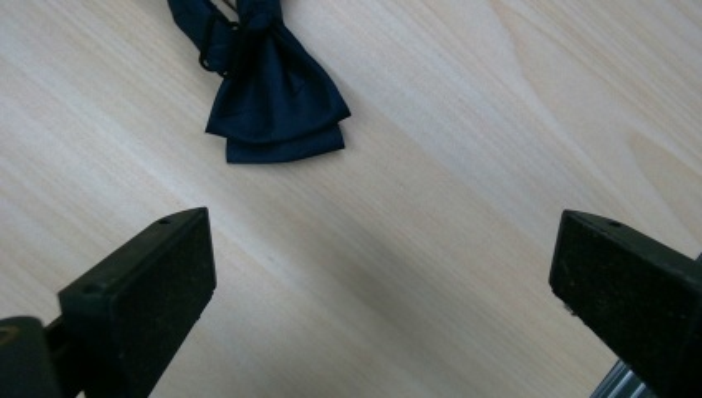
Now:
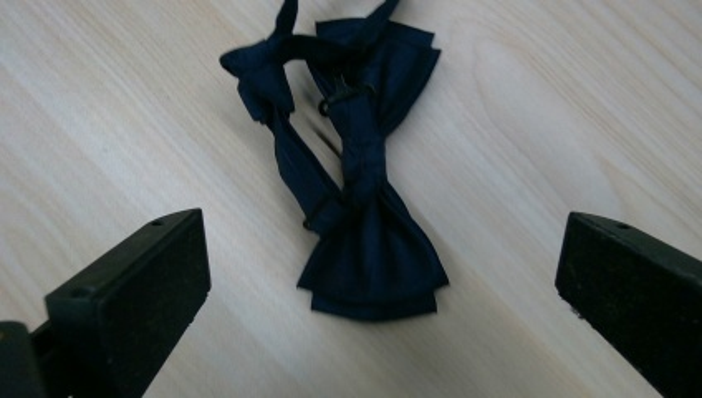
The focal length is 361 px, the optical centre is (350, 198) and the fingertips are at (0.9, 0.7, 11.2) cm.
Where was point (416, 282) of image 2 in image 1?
[319, 118]
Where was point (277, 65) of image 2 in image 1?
out of view
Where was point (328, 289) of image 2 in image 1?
[237, 132]
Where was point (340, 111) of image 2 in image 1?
out of view
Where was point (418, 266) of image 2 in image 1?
[318, 98]
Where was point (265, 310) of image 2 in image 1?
[185, 171]
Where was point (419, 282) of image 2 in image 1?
[322, 117]
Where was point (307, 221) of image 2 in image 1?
[202, 57]
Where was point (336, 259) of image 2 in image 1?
[241, 103]
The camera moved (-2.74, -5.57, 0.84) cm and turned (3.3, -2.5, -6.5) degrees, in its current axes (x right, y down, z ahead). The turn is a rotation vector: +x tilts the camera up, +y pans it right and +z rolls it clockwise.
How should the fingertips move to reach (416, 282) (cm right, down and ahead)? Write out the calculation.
Same point in image 1: (319, 118)
Lens distortion: small
With the camera's turn undone = (319, 118) rotated by (-3.3, 2.5, 6.5) degrees = (343, 138)
Disparity in y = 138 - 282 = -144 px
Pixels from centre = 138 - 198 = -60 px
Depth = (focal length × move down - pixels from centre × move ahead) / disparity = (361 × (-5.57) - (-60) × 0.84) / (-144) = (-2010.77 - (-50.4)) / (-144) = -1960.37 / (-144) = 13.6 cm
Right of the camera = (x - centre x) × depth / focal length = (416 - 350) × 13.6 / 361 = 2.5 cm
Down from the camera = (y - centre y) × depth / focal length = (282 - 198) × 13.6 / 361 = 3.2 cm
From the fingertips = (right, down, depth) - fingertips = (2.5, 3.2, 13.6) - (0.9, 0.7, 11.2) = (1.6, 2.5, 2.4) cm
Between the fingers? no
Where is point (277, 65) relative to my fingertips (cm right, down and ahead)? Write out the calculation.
Same point in image 1: out of view, so can't triangulate
Estimated depth ≈ 13.1 cm
Right of the camera = (x - centre x) × depth / focal length = (277 - 350) × 13.1 / 361 = -2.6 cm
Down from the camera = (y - centre y) × depth / focal length = (65 - 198) × 13.1 / 361 = -4.8 cm
From the fingertips = (right, down, depth) - fingertips = (-2.6, -4.8, 13.1) - (0.9, 0.7, 11.2) = (-3.5, -5.5, 1.9) cm
Between the fingers? no
